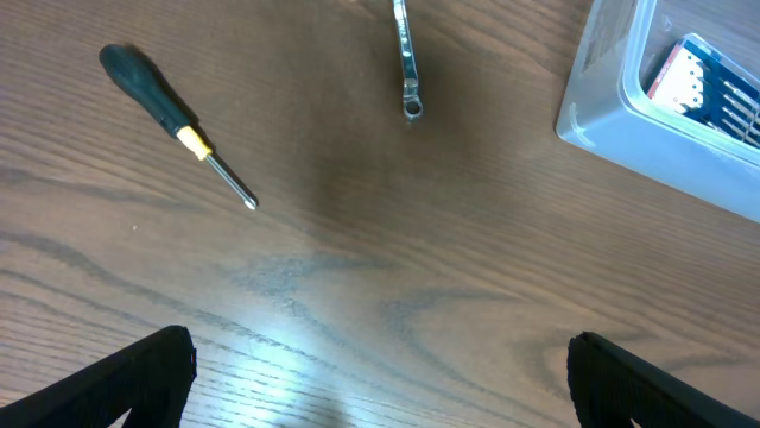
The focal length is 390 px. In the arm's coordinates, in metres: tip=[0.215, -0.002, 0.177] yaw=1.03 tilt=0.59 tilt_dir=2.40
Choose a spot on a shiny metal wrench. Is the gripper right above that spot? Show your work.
Shiny metal wrench: at (412, 105)
Going straight down, the gripper lands at: (345, 290)
Gap right in the picture ≈ 0.048 m
Gap up in the picture ≈ 0.141 m
Picture right, in the arm's axes = (cos(yaw), sin(yaw)) = (cos(1.03), sin(1.03)) = (0.515, 0.857)
Picture up, in the arm's axes = (-sin(yaw), cos(yaw)) = (-0.857, 0.515)
Move = gap right × picture right + gap up × picture up = 0.048 × (0.515, 0.857) + 0.141 × (-0.857, 0.515) = (-0.096, 0.114) m
Target = tip + move = (0.215, -0.002) + (-0.096, 0.114) = (0.119, 0.112) m
Length of the move = √((-0.096)² + 0.114²) = 0.149 m
Lined up (within 0.02 m)? 0.149 ≥ 0.02, so no
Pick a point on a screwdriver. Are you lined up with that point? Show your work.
Screwdriver: at (127, 67)
Going straight down, the gripper lands at: (345, 290)
Gap right in the picture ≈ -0.153 m
Gap up in the picture ≈ 0.152 m
Picture right, in the arm's axes = (cos(yaw), sin(yaw)) = (cos(1.03), sin(1.03)) = (0.515, 0.857)
Picture up, in the arm's axes = (-sin(yaw), cos(yaw)) = (-0.857, 0.515)
Move = gap right × picture right + gap up × picture up = -0.153 × (0.515, 0.857) + 0.152 × (-0.857, 0.515) = (-0.209, -0.053) m
Target = tip + move = (0.215, -0.002) + (-0.209, -0.053) = (0.006, -0.055) m
Length of the move = √((-0.209)² + (-0.053)²) = 0.216 m
Lined up (within 0.02 m)? 0.216 ≥ 0.02, so no
